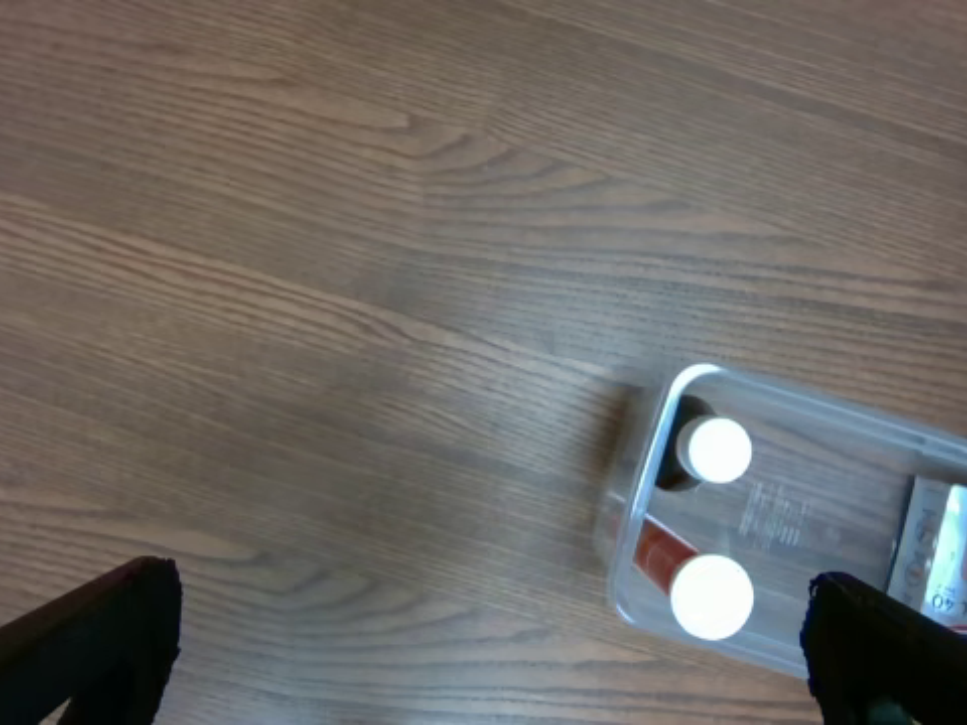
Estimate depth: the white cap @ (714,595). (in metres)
0.265 m

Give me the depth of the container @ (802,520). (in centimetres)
41.4 cm

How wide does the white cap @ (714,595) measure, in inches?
1.3 in

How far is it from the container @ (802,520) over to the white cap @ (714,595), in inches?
7.2 in

